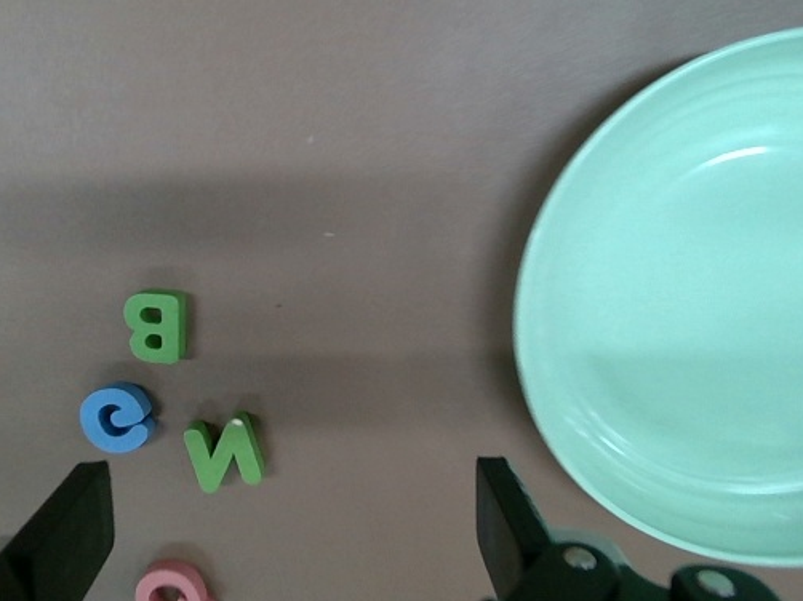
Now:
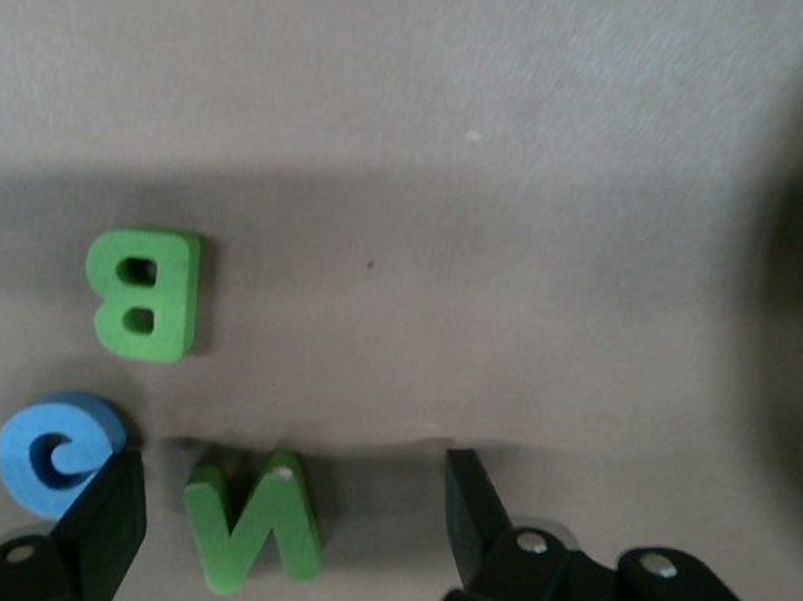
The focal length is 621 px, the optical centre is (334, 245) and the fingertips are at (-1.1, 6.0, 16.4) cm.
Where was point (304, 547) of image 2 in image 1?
[252, 464]
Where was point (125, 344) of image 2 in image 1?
[147, 354]
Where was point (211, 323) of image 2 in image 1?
[194, 341]
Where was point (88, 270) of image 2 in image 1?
[125, 315]
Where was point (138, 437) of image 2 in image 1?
[158, 405]
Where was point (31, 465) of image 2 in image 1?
[99, 423]
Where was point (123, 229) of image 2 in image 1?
[142, 292]
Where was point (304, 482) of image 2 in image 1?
[250, 426]
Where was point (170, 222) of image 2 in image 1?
[167, 286]
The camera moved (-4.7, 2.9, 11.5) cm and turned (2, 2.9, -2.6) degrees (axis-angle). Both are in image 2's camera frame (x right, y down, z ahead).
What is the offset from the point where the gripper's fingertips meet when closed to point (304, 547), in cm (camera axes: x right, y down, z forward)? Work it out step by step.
In image 1: (252, 464)
Lens distortion: small
With the camera's turn undone = (252, 464) rotated by (-2, -2.9, 2.6) degrees = (208, 486)
Shift in x = 208 - 304 = -96 px
Pixels from centre = 208 - 334 = -126 px
Depth = (focal length * move right - pixels from centre * move ahead) / shift = (621 * (-4.7) - (-126) * 11.5) / (-96) = (-2918.7 - (-1449)) / (-96) = -1469.7 / (-96) = 15.3 cm
Right of the camera = (x - centre x) * depth / focal length = (304 - 334) * 15.3 / 621 = -0.7 cm
Down from the camera = (y - centre y) * depth / focal length = (547 - 245) * 15.3 / 621 = 7.4 cm
Offset = (right, down, depth) - fingertips = (-0.7, 7.4, 15.3) - (-1.1, 6.0, 16.4) = (0.4, 1.4, -1.1) cm
Between the fingers? maybe
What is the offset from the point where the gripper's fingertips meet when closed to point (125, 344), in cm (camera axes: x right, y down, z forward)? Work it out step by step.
In image 1: (147, 354)
Lens distortion: small
With the camera's turn undone = (147, 354) rotated by (-2, -2.9, 2.6) degrees = (105, 369)
Shift in y = 369 - 344 = 25 px
Pixels from centre = 369 - 245 = 124 px
Depth = (focal length * move down - pixels from centre * move ahead) / shift = (621 * 2.9 - 124 * 11.5) / 25 = (1800.9 - 1426) / 25 = 374.9 / 25 = 15.0 cm
Right of the camera = (x - centre x) * depth / focal length = (125 - 334) * 15.0 / 621 = -5.0 cm
Down from the camera = (y - centre y) * depth / focal length = (344 - 245) * 15.0 / 621 = 2.4 cm
Offset = (right, down, depth) - fingertips = (-5.0, 2.4, 15.0) - (-1.1, 6.0, 16.4) = (-3.9, -3.6, -1.4) cm
Between the fingers? no
